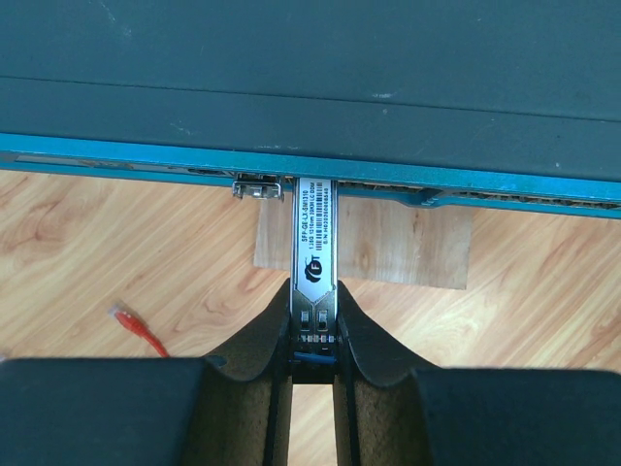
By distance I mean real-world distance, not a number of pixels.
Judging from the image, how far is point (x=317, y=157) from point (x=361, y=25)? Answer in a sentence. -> They're about 0.036 metres apart.
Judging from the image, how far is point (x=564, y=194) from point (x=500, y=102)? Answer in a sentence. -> They're about 0.029 metres apart.
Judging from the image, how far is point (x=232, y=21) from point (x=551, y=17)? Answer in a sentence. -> They're about 0.083 metres apart.
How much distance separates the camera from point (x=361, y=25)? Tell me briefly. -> Roughly 0.098 metres.
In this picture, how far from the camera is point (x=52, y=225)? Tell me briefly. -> 0.404 metres from the camera.
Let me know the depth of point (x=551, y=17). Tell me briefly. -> Roughly 0.098 metres.
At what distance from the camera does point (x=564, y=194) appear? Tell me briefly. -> Estimated at 0.097 metres.
